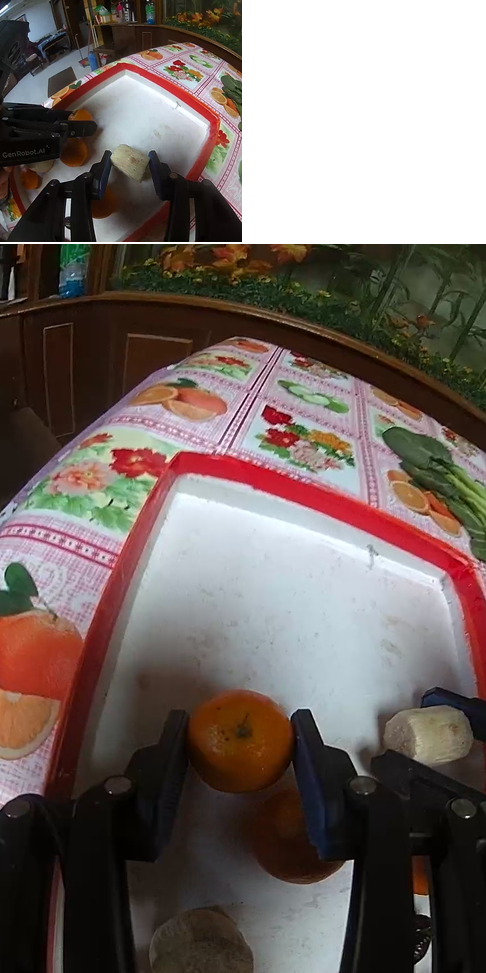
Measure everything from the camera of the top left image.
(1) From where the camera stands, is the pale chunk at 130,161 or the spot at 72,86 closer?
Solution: the pale chunk at 130,161
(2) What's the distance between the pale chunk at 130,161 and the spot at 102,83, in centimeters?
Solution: 15.7cm
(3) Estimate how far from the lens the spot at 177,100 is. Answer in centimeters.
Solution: 16.4cm
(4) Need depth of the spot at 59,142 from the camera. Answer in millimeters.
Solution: 70mm
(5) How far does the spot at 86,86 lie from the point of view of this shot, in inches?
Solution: 7.4in
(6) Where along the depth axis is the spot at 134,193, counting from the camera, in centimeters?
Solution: 10.8cm
